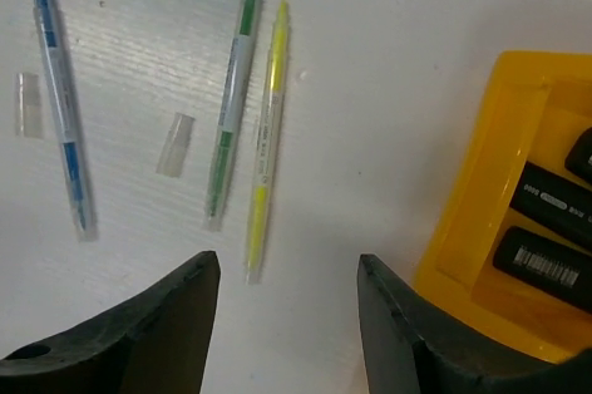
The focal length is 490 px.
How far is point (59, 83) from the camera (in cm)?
25.2
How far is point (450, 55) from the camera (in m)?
0.247
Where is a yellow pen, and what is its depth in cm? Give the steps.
Pixel: (277, 54)
Edge pixels: (251, 284), (285, 1)
Apparent size = sqrt((285 - 251)^2 + (284 - 1)^2) = 285 px
True size ≈ 14.7 cm
Distance from the camera = focal length * true size / apparent size = 490 * 14.7 / 285 = 25.3 cm
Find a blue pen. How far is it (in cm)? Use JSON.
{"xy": [58, 70], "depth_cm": 25.1}
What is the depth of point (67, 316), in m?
0.273
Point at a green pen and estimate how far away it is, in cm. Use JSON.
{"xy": [241, 55], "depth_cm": 24.6}
